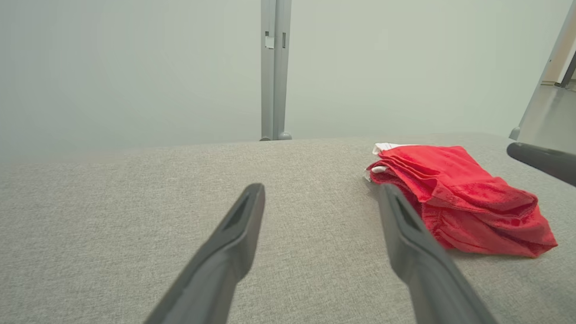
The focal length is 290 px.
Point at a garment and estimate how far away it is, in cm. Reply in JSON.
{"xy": [481, 217], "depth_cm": 25.0}
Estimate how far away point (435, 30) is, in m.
0.815
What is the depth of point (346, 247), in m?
0.266
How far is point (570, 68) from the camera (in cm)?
330.2
